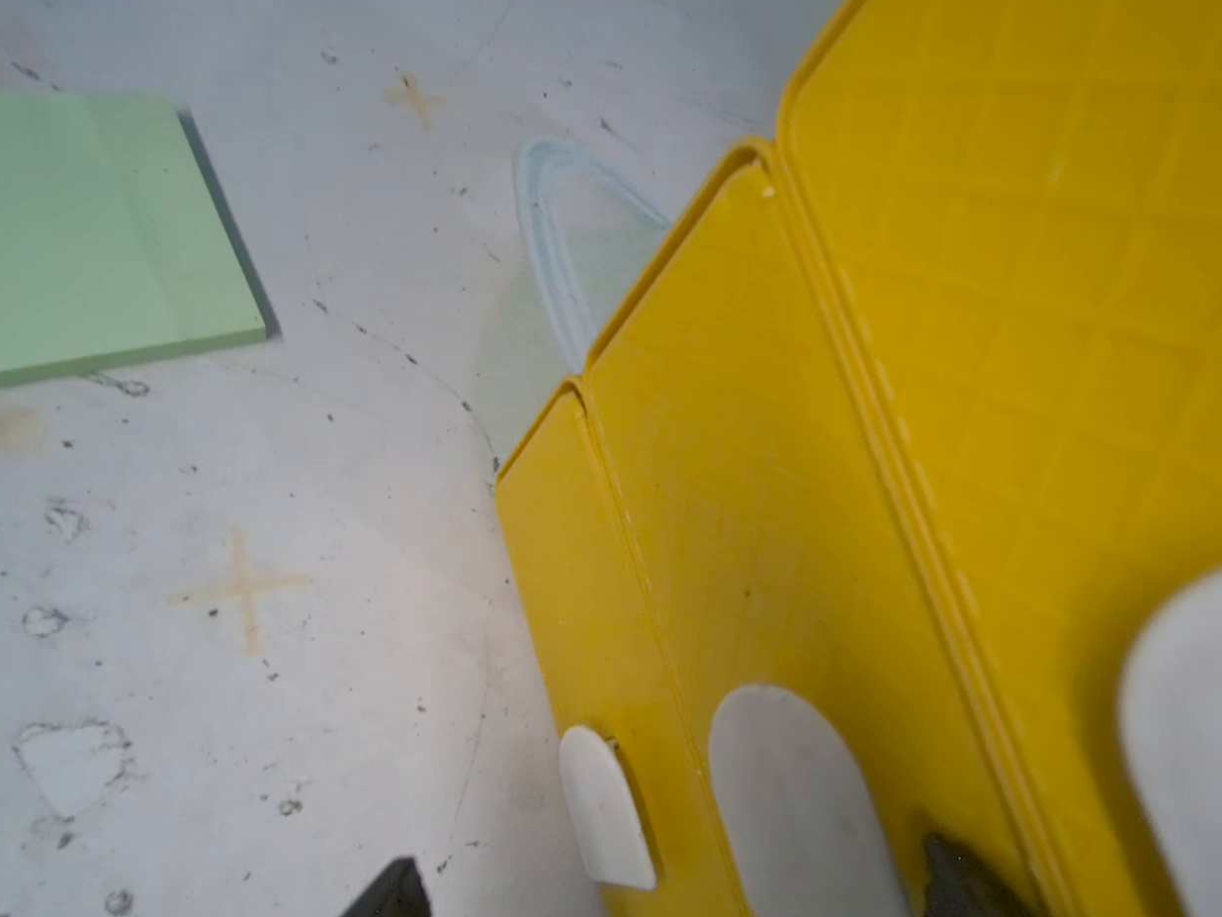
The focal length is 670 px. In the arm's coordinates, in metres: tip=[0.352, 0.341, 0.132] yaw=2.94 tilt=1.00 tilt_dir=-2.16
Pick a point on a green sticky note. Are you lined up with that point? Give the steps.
Green sticky note: at (30, 213)
Going straight down, the gripper lands at: (451, 851)
Gap right in the image ≈ -0.138 m
Gap up in the image ≈ 0.148 m
Image right, in the arm's axes = (cos(yaw), sin(yaw)) = (cos(2.94), sin(2.94)) = (-0.980, 0.200)
Image up, in the arm's axes = (-sin(yaw), cos(yaw)) = (-0.200, -0.980)
Move = gap right × image right + gap up × image up = -0.138 × (-0.980, 0.200) + 0.148 × (-0.200, -0.980) = (0.106, -0.173) m
New position = tip + move = (0.352, 0.341) + (0.106, -0.173) = (0.458, 0.168) m
Distance to move = √(0.106² + (-0.173)²) = 0.203 m
Lined up (within 0.02 m)? 0.203 ≥ 0.02, so no
